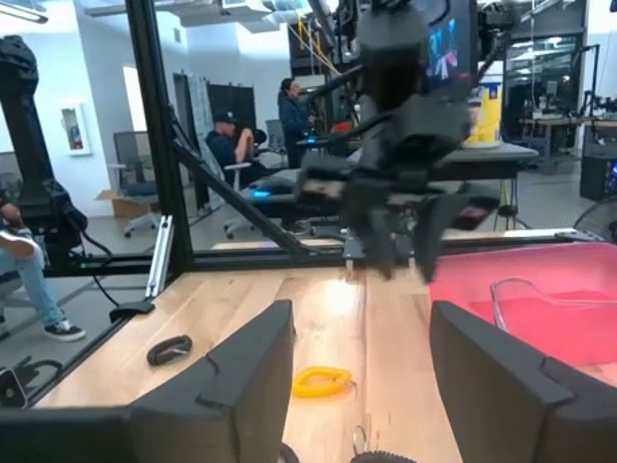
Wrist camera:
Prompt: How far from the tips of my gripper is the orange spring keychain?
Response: approximately 350 millimetres

